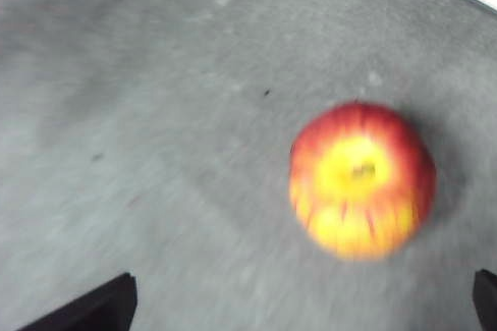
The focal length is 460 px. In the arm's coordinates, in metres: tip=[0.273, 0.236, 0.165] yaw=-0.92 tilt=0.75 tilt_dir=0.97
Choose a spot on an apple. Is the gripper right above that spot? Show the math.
Apple: at (363, 174)
Going straight down, the gripper lands at: (372, 310)
Gap right in the picture ≈ 0.006 m
Gap up in the picture ≈ 0.056 m
Picture right, in the arm's axes = (cos(yaw), sin(yaw)) = (cos(-0.92), sin(-0.92)) = (0.606, -0.796)
Picture up, in the arm's axes = (-sin(yaw), cos(yaw)) = (0.796, 0.606)
Move = gap right · picture right + gap up · picture up = 0.006 · (0.606, -0.796) + 0.056 · (0.796, 0.606) = (0.048, 0.029) m
New position = tip + move = (0.273, 0.236) + (0.048, 0.029) = (0.321, 0.265) m
Distance to move = √(0.048² + 0.029²) = 0.056 m
Lined up (within 0.02 m)? 0.056 ≥ 0.02, so no
